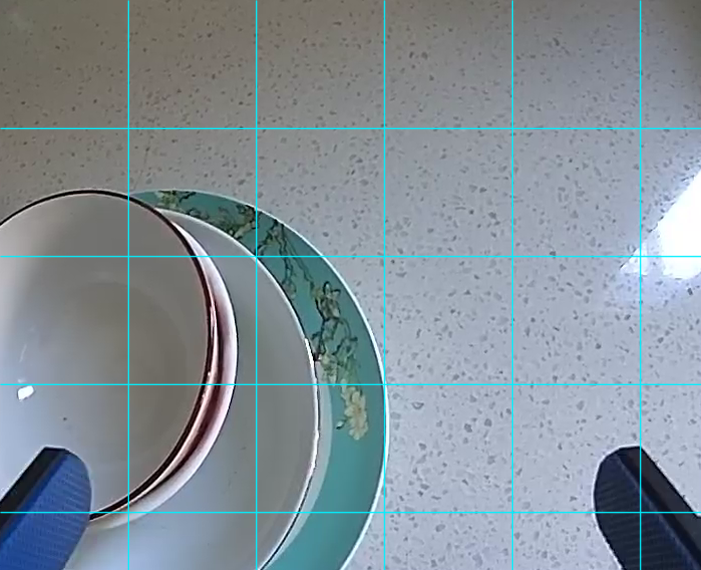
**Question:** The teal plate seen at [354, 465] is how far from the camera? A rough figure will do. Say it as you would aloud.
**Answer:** Twenty-three centimetres

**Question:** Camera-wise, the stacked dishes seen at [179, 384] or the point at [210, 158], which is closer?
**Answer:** The stacked dishes seen at [179, 384]

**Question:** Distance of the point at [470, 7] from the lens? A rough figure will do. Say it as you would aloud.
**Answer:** Thirty-six centimetres

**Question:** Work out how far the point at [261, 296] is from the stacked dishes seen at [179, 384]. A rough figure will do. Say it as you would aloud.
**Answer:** Four centimetres

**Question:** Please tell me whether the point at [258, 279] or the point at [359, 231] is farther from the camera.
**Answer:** The point at [359, 231]

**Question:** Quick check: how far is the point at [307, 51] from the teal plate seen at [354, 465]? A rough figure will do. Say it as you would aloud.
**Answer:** Twenty-four centimetres

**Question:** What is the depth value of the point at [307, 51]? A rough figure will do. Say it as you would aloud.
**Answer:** Thirty-five centimetres

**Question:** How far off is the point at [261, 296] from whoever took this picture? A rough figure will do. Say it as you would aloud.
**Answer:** Twenty-two centimetres

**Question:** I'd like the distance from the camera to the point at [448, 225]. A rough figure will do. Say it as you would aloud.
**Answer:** Thirty-one centimetres

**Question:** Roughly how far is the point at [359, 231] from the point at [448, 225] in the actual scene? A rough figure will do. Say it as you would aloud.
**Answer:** Five centimetres

